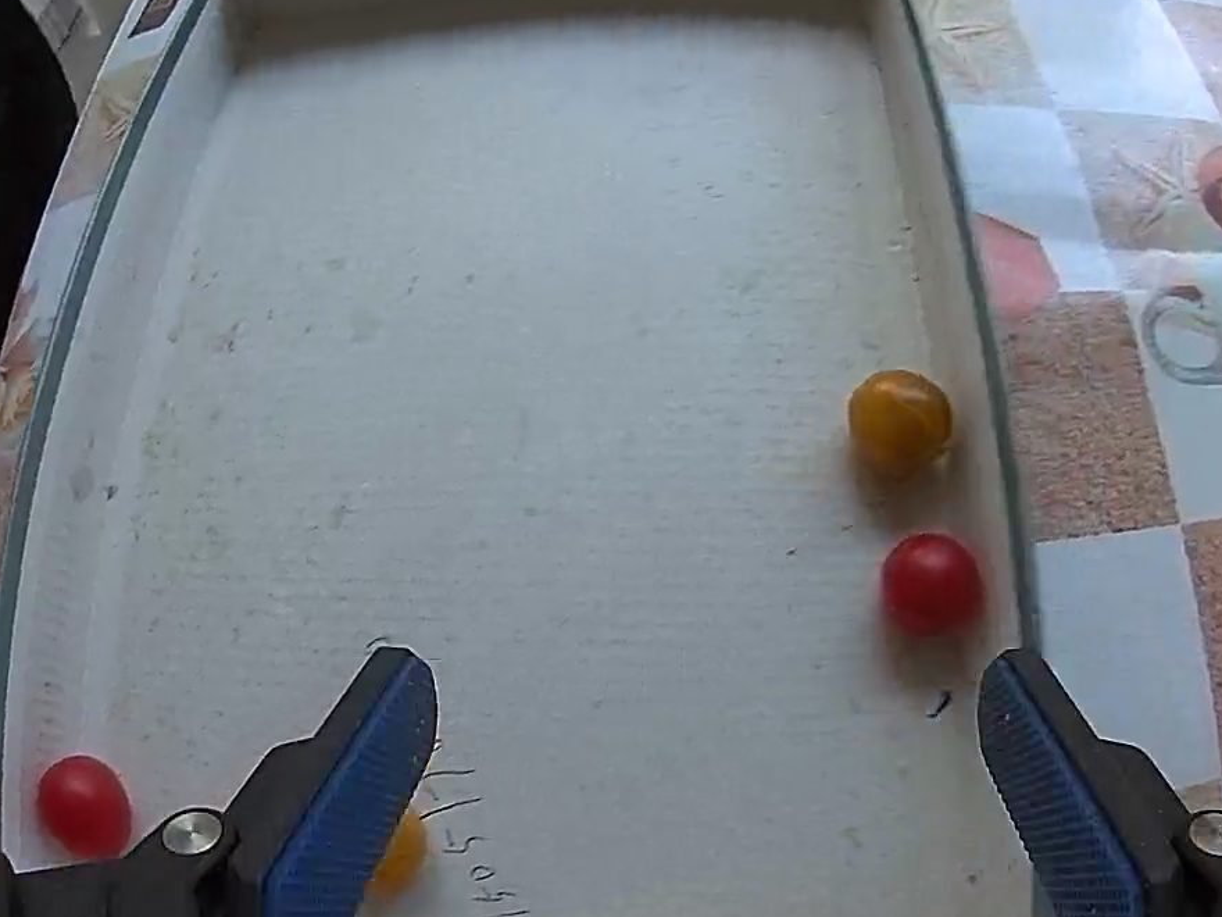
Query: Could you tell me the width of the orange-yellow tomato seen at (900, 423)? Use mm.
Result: The orange-yellow tomato seen at (900, 423) is roughly 23 millimeters across.
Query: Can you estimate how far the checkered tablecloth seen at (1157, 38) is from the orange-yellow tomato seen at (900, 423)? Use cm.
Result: The distance from the orange-yellow tomato seen at (900, 423) to the checkered tablecloth seen at (1157, 38) is 19.3 centimeters.
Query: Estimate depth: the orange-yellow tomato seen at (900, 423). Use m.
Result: Measured from the camera, the orange-yellow tomato seen at (900, 423) is 0.174 meters away.
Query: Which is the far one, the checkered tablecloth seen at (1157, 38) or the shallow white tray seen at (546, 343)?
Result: Comparing the shallow white tray seen at (546, 343) and the checkered tablecloth seen at (1157, 38), the more distant object is the checkered tablecloth.
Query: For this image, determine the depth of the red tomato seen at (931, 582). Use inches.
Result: The camera is separated from the red tomato seen at (931, 582) by 6.3 inches.
